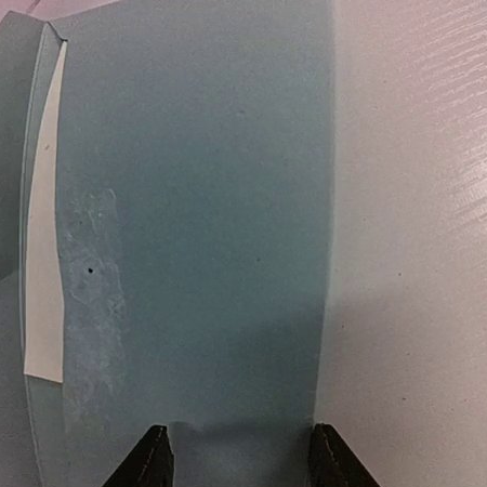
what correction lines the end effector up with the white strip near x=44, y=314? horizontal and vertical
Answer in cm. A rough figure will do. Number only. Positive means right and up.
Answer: (-9, 0)
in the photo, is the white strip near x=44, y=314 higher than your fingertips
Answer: yes
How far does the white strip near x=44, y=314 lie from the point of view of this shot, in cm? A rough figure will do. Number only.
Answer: 14
